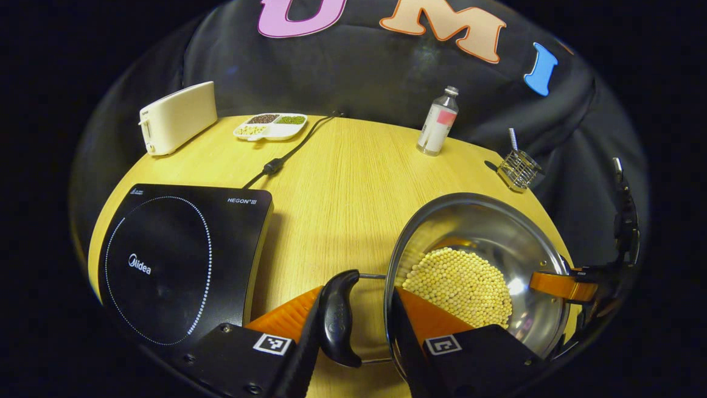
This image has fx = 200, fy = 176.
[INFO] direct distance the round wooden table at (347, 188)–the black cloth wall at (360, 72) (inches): 15.3
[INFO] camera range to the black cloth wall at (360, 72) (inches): 16.1
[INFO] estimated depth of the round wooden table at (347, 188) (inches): 10.9
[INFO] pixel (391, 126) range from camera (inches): 19.2
